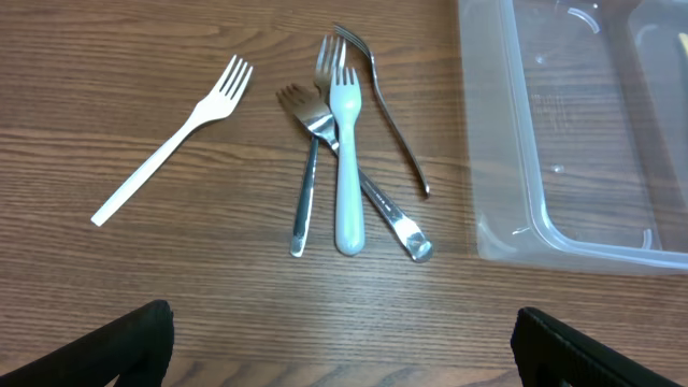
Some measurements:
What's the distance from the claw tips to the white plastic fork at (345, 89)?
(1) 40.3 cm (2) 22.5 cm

(2) 22.5 cm

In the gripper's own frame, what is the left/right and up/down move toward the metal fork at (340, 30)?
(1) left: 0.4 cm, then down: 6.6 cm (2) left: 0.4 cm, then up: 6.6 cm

(2) left: 0.4 cm, then up: 6.6 cm

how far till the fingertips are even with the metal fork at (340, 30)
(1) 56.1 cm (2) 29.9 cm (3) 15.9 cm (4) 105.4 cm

(2) 29.9 cm

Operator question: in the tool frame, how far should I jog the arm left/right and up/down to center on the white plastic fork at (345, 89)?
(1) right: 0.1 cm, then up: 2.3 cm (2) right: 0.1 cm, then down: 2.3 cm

(1) right: 0.1 cm, then up: 2.3 cm

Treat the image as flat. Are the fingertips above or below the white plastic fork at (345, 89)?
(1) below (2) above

(1) below

